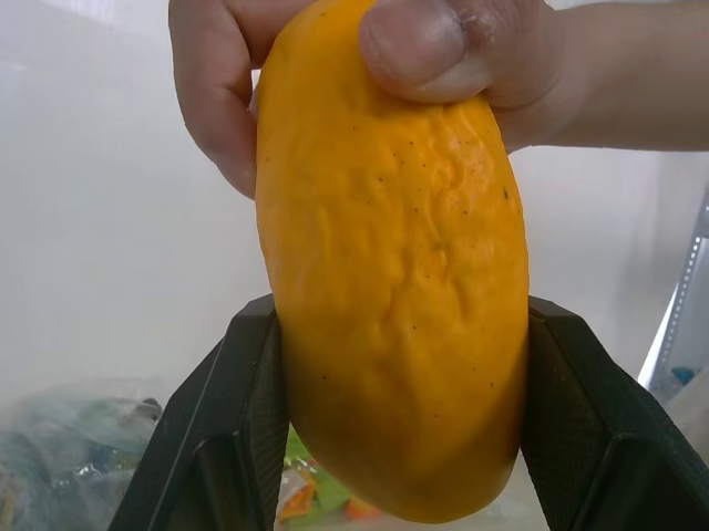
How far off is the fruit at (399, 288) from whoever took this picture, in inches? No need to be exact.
roughly 3 in
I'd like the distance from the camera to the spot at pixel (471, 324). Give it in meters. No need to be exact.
roughly 0.07 m
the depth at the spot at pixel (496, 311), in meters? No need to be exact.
roughly 0.07 m
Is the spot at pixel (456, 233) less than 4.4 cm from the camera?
nope
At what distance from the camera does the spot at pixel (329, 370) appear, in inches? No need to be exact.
roughly 3 in
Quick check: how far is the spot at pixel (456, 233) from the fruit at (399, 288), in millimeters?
roughly 12 mm
